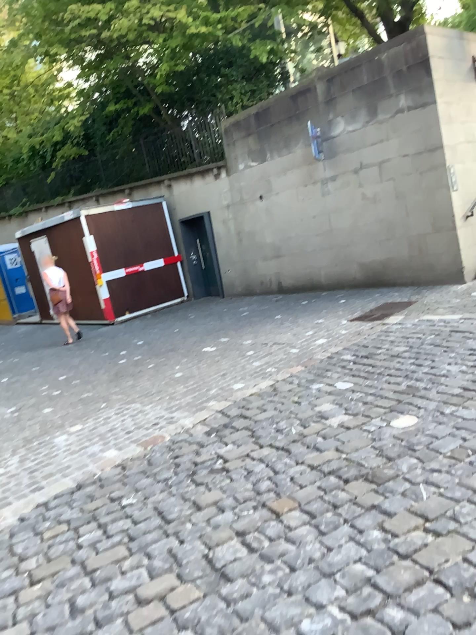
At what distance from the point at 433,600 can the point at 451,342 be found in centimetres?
328

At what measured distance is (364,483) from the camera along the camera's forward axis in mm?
2635

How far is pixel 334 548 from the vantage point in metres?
2.18

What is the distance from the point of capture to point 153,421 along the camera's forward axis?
440cm

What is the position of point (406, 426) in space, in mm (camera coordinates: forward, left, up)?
(3203, -1028, -703)

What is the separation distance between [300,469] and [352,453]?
1.02 feet

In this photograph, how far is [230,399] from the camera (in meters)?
4.58

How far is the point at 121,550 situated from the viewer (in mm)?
2514

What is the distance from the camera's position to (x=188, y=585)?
215 centimetres

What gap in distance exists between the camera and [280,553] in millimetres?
2230

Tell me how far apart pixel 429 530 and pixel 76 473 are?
240cm

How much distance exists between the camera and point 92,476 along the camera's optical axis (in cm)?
353

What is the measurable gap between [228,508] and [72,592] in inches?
32.4

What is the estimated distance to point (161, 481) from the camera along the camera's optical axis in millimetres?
3234

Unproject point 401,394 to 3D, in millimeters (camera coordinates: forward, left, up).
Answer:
(3771, -1175, -598)

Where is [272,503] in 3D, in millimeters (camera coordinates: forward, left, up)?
(2656, -180, -969)
